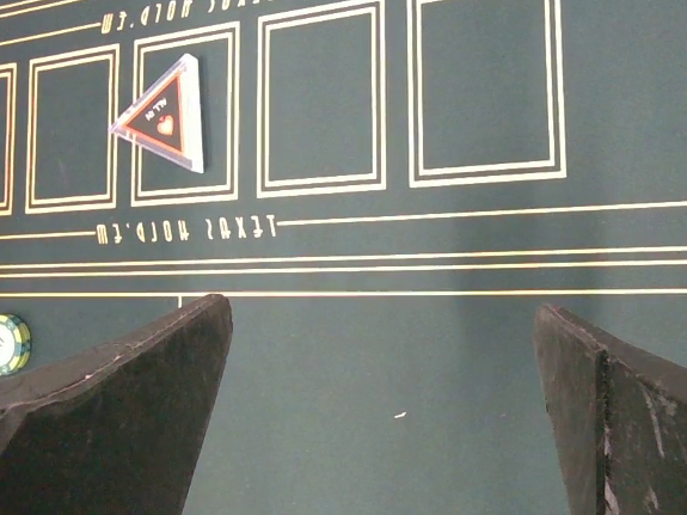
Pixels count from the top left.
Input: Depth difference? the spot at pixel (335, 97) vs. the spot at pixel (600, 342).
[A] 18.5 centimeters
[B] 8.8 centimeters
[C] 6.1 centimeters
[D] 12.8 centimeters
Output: [A] 18.5 centimeters
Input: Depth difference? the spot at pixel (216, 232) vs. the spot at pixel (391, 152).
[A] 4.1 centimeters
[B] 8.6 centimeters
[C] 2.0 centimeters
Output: [A] 4.1 centimeters
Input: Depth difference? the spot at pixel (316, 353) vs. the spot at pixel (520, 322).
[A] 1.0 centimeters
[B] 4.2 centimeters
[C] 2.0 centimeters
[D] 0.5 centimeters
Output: [B] 4.2 centimeters
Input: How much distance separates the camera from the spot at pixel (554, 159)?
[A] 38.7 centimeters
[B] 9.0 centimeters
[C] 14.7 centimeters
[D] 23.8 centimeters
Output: [D] 23.8 centimeters
